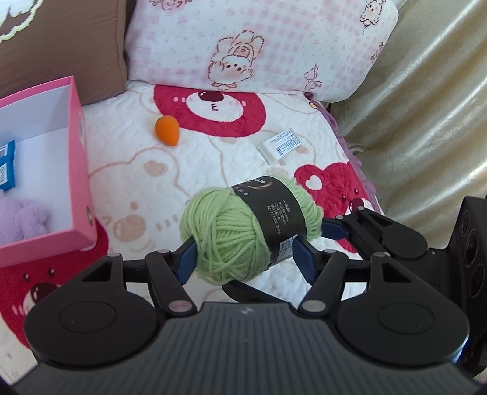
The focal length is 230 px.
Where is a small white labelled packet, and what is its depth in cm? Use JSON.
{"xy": [282, 144], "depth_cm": 41.5}
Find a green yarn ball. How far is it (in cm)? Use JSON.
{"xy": [240, 231], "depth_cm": 13.9}
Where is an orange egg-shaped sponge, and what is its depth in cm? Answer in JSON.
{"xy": [166, 129], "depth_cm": 32.9}
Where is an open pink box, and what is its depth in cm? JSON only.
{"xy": [79, 158], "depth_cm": 22.7}
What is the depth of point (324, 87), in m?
0.531
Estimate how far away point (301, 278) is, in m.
0.332
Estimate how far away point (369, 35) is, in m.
0.406
